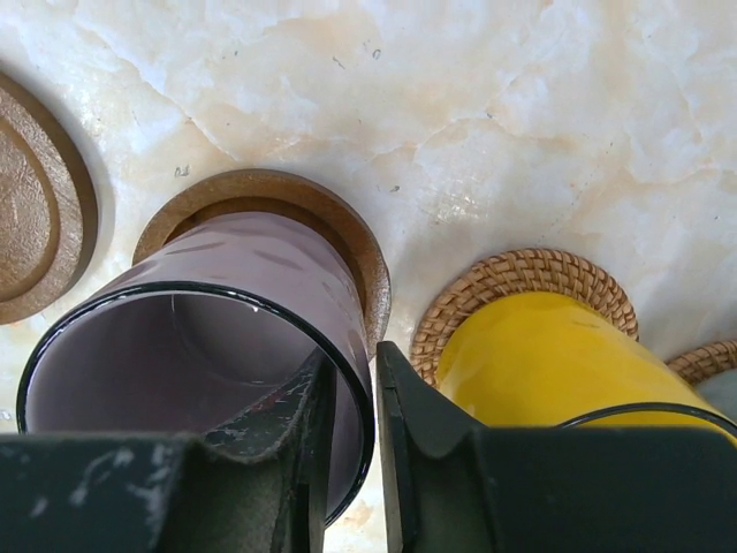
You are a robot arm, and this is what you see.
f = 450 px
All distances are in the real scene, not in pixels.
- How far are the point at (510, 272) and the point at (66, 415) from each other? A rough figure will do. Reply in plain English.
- That's roughly 17 centimeters.
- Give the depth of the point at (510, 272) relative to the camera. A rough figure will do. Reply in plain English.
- It's roughly 20 centimeters from the lens.
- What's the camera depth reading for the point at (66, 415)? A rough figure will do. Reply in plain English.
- That's 12 centimeters.
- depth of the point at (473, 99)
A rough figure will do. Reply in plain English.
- 17 centimeters.
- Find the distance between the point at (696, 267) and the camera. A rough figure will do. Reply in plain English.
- It's roughly 20 centimeters from the lens.
